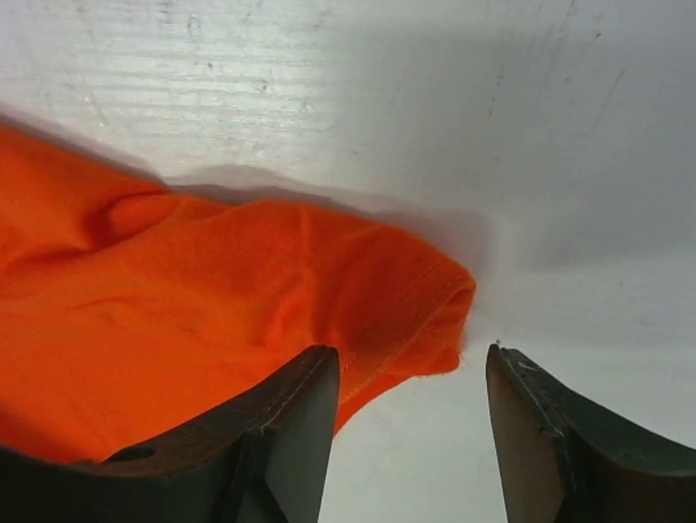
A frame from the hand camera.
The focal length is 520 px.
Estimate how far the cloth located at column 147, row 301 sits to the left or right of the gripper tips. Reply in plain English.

Something like 8.0 cm to the left.

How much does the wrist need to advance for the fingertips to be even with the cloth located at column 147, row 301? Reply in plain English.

1.6 cm more.

